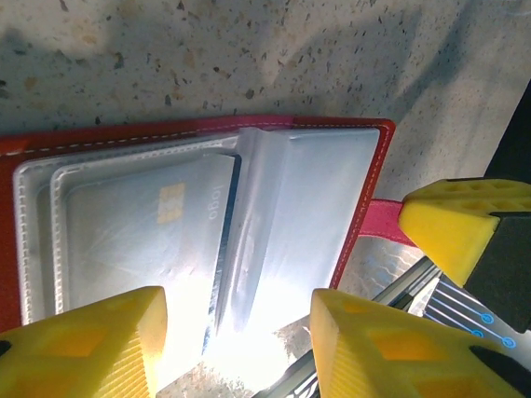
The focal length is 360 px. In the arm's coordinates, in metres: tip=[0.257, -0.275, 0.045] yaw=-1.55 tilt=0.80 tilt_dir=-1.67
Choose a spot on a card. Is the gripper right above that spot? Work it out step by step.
Card: pixel (144, 230)
Going straight down, the gripper lands at: (175, 255)
Gap right in the image: about -0.008 m
Gap up in the image: about 0.014 m
Image right, in the arm's axes = (cos(yaw), sin(yaw)) = (cos(-1.55), sin(-1.55)) = (0.021, -1.000)
Image up, in the arm's axes = (-sin(yaw), cos(yaw)) = (1.000, 0.021)
Move = gap right * image right + gap up * image up = -0.008 * (0.021, -1.000) + 0.014 * (1.000, 0.021) = (0.014, 0.008) m
Goal = tip + move = (0.257, -0.275) + (0.014, 0.008) = (0.271, -0.267) m
Length of the move = sqrt(0.014^2 + 0.008^2) = 0.016 m
Lined up (within 0.02 m)? 0.016 < 0.02, so yes
